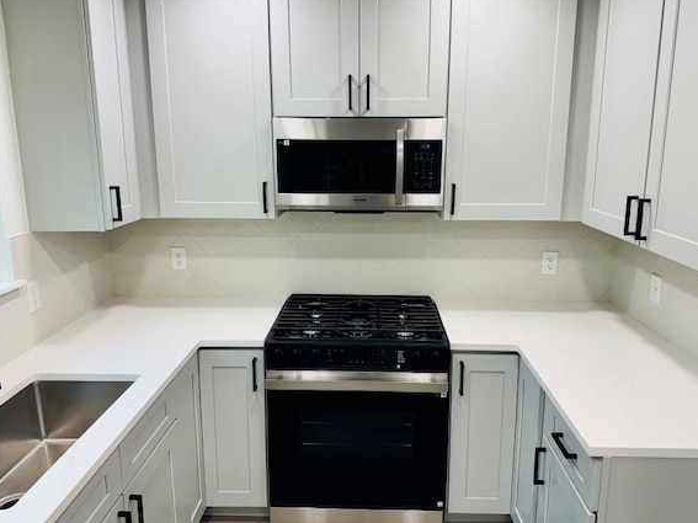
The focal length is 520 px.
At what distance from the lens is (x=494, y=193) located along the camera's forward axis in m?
2.27

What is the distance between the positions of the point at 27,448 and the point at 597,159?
2.35 m

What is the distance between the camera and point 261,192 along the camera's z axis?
7.58 feet

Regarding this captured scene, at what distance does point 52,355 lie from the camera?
198 cm

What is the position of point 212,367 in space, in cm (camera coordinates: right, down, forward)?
(-57, 44, 219)

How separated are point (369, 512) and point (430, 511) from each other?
26cm

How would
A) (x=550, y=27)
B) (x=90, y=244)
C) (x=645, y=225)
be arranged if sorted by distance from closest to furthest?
(x=645, y=225), (x=550, y=27), (x=90, y=244)

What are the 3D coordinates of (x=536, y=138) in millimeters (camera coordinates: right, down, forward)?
(802, -527, 2205)

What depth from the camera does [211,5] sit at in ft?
7.04

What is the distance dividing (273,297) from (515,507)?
1476 millimetres

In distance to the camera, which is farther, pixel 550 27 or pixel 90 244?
pixel 90 244

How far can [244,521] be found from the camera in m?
2.45

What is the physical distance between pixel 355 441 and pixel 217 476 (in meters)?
0.65

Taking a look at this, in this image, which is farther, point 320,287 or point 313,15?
point 320,287

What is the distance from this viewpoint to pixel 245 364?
86.0 inches

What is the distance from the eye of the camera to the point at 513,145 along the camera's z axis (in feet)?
7.27

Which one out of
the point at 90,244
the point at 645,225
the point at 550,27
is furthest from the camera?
the point at 90,244

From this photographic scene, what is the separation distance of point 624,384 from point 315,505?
4.47 feet

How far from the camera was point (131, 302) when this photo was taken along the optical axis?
267 centimetres

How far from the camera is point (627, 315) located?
243 centimetres

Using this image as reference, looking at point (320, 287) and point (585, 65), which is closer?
point (585, 65)

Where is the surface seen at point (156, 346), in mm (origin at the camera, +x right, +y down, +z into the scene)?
(-752, 332, 2074)

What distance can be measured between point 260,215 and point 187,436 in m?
0.96
